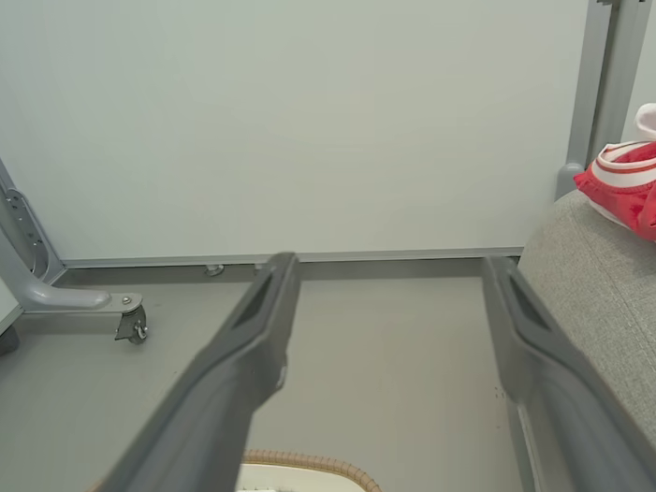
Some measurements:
Prompt: Can you tell how far the surface at <362, 166> is from the camera in mm?
Response: 741 mm.

Prompt: What's the length of the vector from the surface at <362, 166> to the surface at <493, 166> in mm?
Response: 209 mm.

Prompt: Compute the depth of the surface at <493, 166> in camera coordinates. [mm]
Response: 703 mm.

Prompt: Now find how far the surface at <427, 1> is from the surface at <49, 449>. [mm]
Response: 815 mm.

Prompt: Which is further into the scene, the surface at <427, 1> or the surface at <49, 449>?
Response: The surface at <49, 449>.

